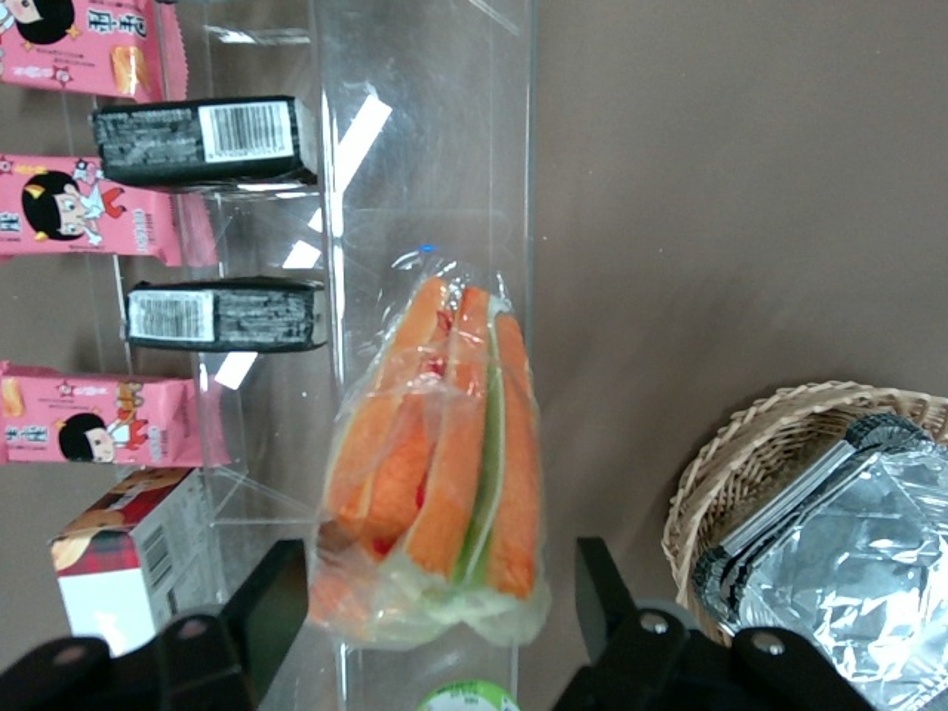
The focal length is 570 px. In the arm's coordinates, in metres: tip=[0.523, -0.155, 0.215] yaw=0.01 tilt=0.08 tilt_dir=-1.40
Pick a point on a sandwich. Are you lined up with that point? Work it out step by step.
Sandwich: pixel (433, 467)
Spot straight below the gripper: (444, 552)
Offset right in the image ≈ -0.001 m
Offset up in the image ≈ 0.029 m
Image right, in the arm's axes = (cos(yaw), sin(yaw)) = (cos(0.01), sin(0.01)) = (1.000, 0.010)
Image up, in the arm's axes = (-sin(yaw), cos(yaw)) = (-0.010, 1.000)
Move = offset right × image right + offset up × image up = -0.001 × (1.000, 0.010) + 0.029 × (-0.010, 1.000) = (-0.001, 0.029) m
New position = tip + move = (0.523, -0.155) + (-0.001, 0.029) = (0.522, -0.126) m
Distance to move = √((-0.001)² + 0.029²) = 0.029 m
Lined up (within 0.02 m)? 0.029 ≥ 0.02, so no
